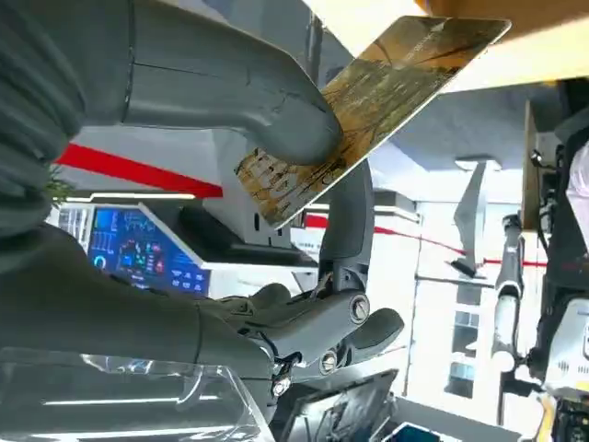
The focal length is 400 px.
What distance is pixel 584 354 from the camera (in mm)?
1360

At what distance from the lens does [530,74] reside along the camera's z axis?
0.452 meters

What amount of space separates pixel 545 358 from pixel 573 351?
10.7 centimetres

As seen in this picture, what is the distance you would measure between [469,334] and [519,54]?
5582mm

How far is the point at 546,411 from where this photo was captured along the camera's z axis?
1442 millimetres

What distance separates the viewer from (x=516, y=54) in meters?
0.418

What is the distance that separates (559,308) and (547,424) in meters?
0.447

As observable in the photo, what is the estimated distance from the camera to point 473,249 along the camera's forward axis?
3154mm

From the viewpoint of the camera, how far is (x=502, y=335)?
1.546 m

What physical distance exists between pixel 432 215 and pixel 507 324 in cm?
434.1

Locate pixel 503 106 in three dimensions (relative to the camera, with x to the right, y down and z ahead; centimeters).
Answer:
(123.0, -67.4, 225.7)

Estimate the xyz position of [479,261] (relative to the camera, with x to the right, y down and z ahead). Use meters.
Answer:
(1.509, 0.327, 3.155)

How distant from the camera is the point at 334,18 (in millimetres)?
405

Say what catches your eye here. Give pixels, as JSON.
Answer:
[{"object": "thin gold-patterned plastic card", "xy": [370, 106]}]

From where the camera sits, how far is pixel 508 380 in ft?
16.165
